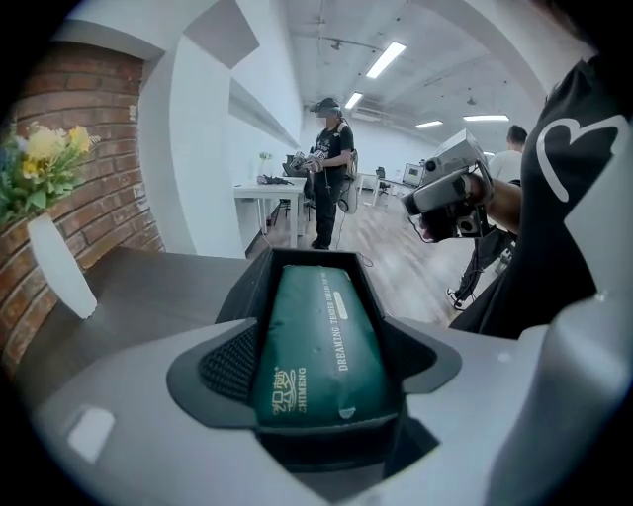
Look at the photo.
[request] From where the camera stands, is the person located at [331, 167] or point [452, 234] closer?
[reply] point [452, 234]
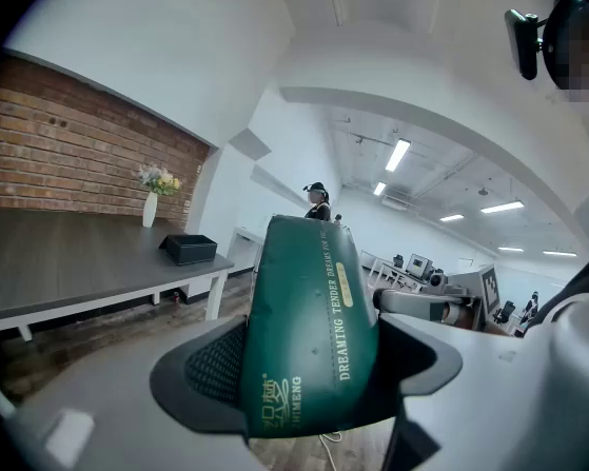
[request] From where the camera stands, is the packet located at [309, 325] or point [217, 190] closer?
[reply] the packet located at [309, 325]
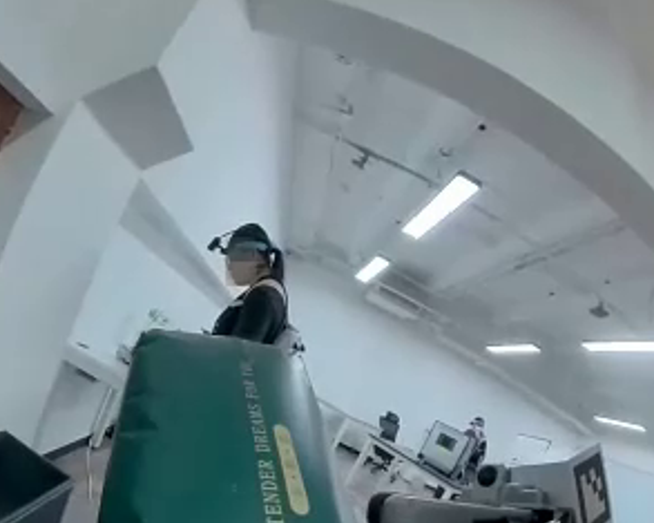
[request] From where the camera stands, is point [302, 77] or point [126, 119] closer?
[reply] point [126, 119]
